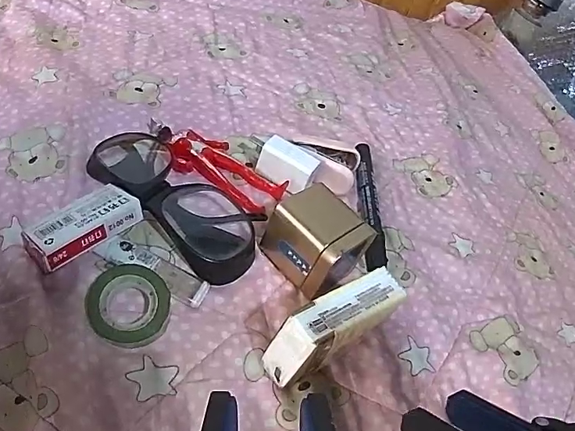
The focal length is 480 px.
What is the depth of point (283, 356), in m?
0.25
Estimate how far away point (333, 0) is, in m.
0.60
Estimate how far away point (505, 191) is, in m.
0.46
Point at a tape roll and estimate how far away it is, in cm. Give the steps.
Location: (142, 329)
Opposite edges: (85, 306), (169, 306)
Apparent span = 169 − 85 = 84 px
True span ≈ 5.0 cm
Distance from the camera = focal length × true span ÷ apparent span = 480 × 5.0 ÷ 84 = 28.6 cm
